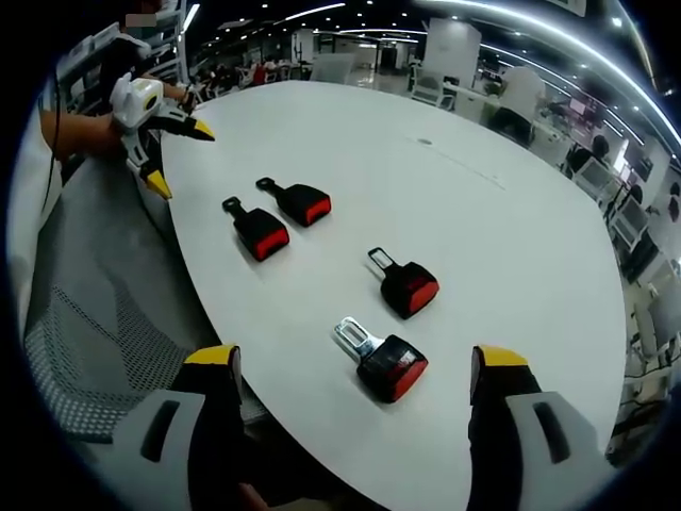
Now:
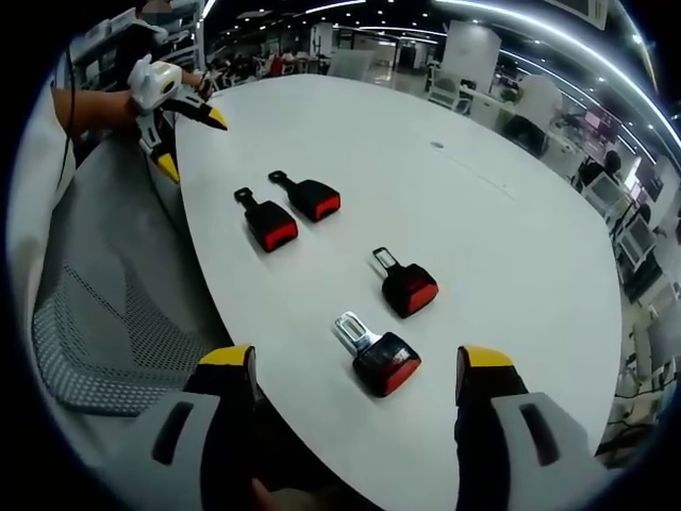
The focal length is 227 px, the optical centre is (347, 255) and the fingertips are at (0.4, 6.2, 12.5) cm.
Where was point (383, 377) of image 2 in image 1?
[390, 382]
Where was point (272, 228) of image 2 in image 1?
[263, 236]
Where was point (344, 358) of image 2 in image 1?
[347, 365]
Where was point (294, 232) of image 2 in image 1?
[285, 238]
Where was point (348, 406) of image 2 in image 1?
[354, 413]
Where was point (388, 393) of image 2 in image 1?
[397, 398]
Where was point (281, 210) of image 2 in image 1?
[270, 216]
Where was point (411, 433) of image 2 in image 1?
[423, 437]
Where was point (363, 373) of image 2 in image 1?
[368, 379]
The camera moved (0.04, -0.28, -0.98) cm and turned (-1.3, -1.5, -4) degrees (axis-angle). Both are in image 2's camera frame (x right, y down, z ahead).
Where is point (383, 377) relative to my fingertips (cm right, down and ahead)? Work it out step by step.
In image 1: (390, 382)
Lens distortion: too large to triangulate
Depth ≈ 17.8 cm
Right of the camera ≈ 3.2 cm
Down from the camera ≈ 10.8 cm
Offset = (right, down, depth) − fingertips = (3.2, 10.8, 17.8) − (0.4, 6.2, 12.5) = (2.8, 4.6, 5.3) cm
Between the fingers? no
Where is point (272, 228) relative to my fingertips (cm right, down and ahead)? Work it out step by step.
In image 1: (263, 236)
Lens distortion: small
With the camera's turn undone = (263, 236) rotated by (1.3, 1.5, 4) degrees = (271, 225)
Parallax in y = 225 − 228 = -3 px, too small to triangulate
Depth ≈ 27.4 cm
Right of the camera ≈ -9.4 cm
Down from the camera ≈ -3.5 cm
Offset = (right, down, depth) − fingertips = (-9.4, -3.5, 27.4) − (0.4, 6.2, 12.5) = (-9.8, -9.7, 14.9) cm
Between the fingers? no
